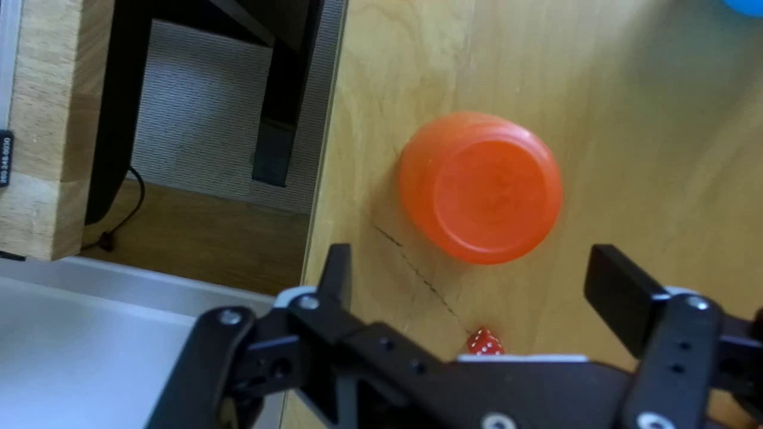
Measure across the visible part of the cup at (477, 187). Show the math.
True size ~ 5.6 cm
Edge pixels: (445, 252), (511, 122)
Apparent size = sqrt((511 - 445)**2 + (252 - 122)**2) = 146 px
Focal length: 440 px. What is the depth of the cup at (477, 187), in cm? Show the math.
Depth = focal length * true size / apparent size = 440 * 5.6 / 146 = 16.9 cm
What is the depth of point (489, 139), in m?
0.164
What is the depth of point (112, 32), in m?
0.309
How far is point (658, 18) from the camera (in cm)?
23.2
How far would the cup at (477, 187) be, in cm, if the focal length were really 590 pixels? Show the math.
Depth = focal length * true size / apparent size = 590 * 5.6 / 146 = 22.6 cm
